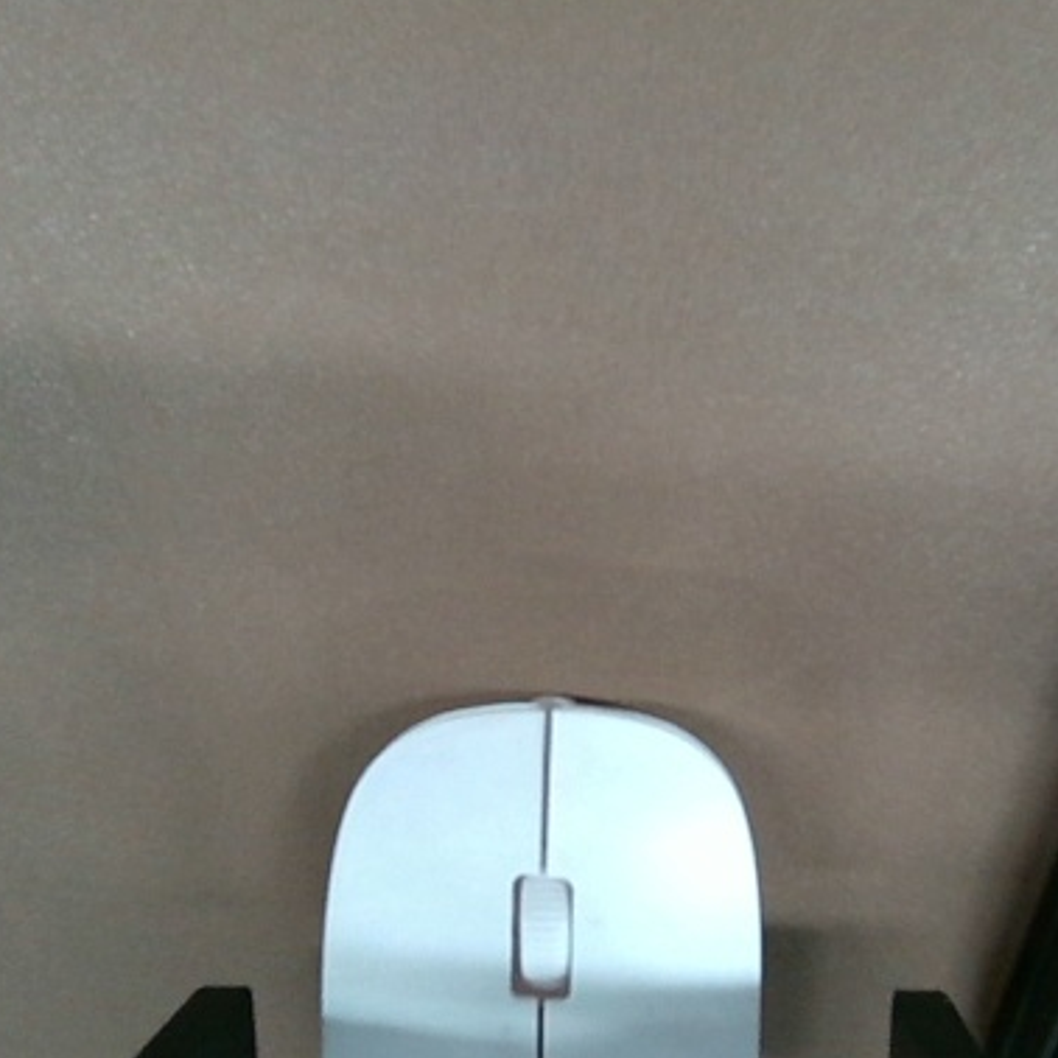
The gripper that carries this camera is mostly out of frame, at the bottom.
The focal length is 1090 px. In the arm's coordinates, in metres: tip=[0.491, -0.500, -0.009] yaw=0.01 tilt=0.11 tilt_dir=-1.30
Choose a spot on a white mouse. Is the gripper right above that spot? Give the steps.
White mouse: pixel (541, 1011)
Spot straight below the gripper: (573, 1054)
Offset right in the image ≈ -0.002 m
Offset up in the image ≈ 0.022 m
Image right, in the arm's axes = (cos(yaw), sin(yaw)) = (cos(0.01), sin(0.01)) = (1.000, 0.010)
Image up, in the arm's axes = (-sin(yaw), cos(yaw)) = (-0.010, 1.000)
Move = offset right · image right + offset up · image up = -0.002 · (1.000, 0.010) + 0.022 · (-0.010, 1.000) = (-0.002, 0.022) m
Target = tip + move = (0.491, -0.500) + (-0.002, 0.022) = (0.489, -0.478) m
Length of the move = √((-0.002)² + 0.022²) = 0.022 m
Lined up (within 0.02 m)? 0.022 ≥ 0.02, so no
